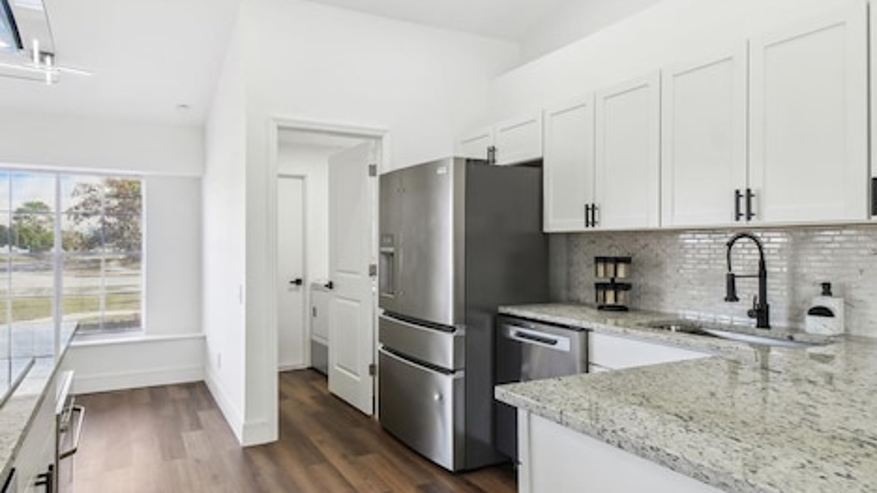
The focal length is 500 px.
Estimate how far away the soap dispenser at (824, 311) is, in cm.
203.7
